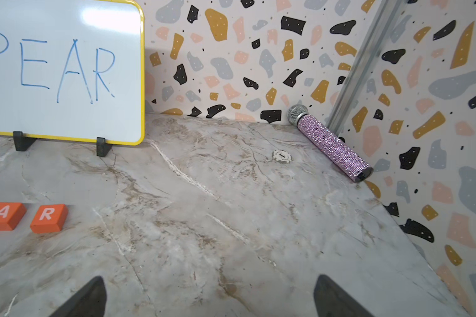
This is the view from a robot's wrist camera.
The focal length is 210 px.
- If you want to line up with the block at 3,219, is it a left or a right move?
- left
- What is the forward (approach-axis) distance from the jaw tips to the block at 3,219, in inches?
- approximately 5.3 inches
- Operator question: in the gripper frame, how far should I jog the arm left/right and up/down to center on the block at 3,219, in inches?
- 9.8 inches to the left / 3.1 inches down
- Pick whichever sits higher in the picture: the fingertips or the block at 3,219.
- the block at 3,219
